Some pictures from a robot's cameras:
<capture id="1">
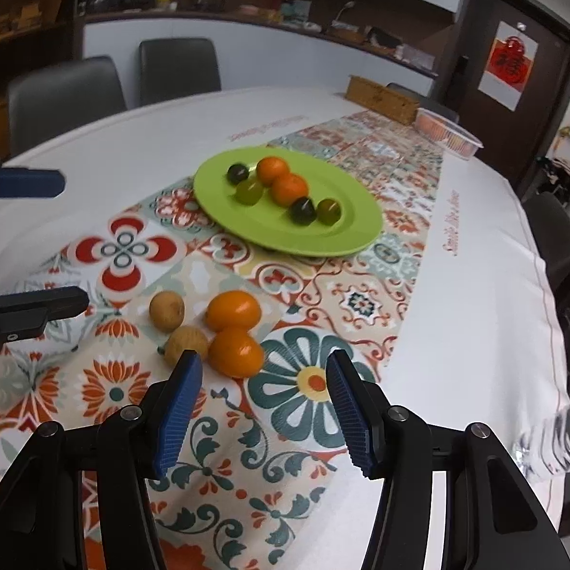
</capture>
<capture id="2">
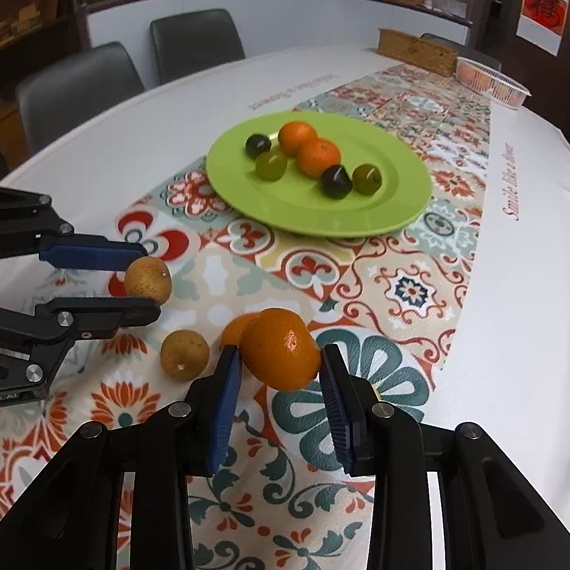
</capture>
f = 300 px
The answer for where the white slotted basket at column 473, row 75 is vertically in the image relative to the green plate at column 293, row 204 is up.
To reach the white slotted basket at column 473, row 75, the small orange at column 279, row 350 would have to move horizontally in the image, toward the right.
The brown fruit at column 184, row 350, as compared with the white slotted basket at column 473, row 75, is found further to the left in the image.
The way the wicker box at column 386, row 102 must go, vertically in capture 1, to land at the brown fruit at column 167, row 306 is down.
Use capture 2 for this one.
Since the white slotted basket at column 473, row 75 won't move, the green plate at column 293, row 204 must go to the right in the image to meet it.
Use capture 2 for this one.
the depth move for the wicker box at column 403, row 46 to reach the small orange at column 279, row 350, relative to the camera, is closer
